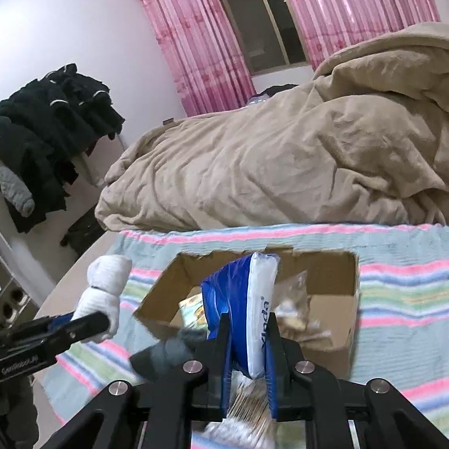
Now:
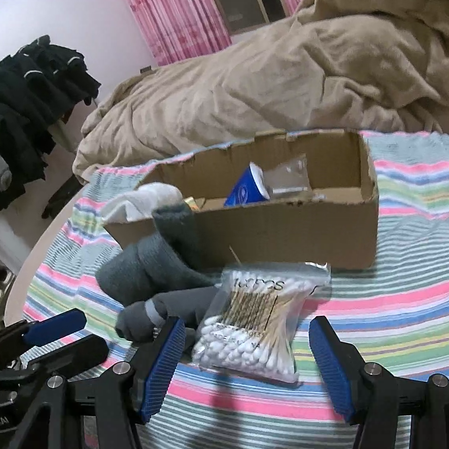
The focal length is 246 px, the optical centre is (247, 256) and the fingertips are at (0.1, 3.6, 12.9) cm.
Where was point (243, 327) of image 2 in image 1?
[243, 419]
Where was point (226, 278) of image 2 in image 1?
[234, 378]
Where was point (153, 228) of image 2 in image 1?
[179, 337]
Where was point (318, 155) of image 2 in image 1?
[318, 270]
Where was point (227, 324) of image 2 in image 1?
[232, 415]
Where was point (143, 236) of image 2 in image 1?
[170, 336]
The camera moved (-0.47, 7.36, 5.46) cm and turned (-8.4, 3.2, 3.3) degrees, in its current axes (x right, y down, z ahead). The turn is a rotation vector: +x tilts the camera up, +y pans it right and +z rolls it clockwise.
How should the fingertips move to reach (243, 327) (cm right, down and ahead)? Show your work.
Same point in image 1: (243, 419)
Lens distortion: too large to triangulate
Depth by eye ≈ 14.6 cm
Right of the camera = (x - centre x) × depth / focal length = (243 - 247) × 14.6 / 246 = -0.2 cm
Down from the camera = (y - centre y) × depth / focal length = (327 - 256) × 14.6 / 246 = 4.2 cm
Offset = (right, down, depth) - fingertips = (-0.2, 4.2, 14.6) - (0.1, 3.6, 12.9) = (-0.3, 0.6, 1.7) cm
Is that point where the fingertips would close? maybe
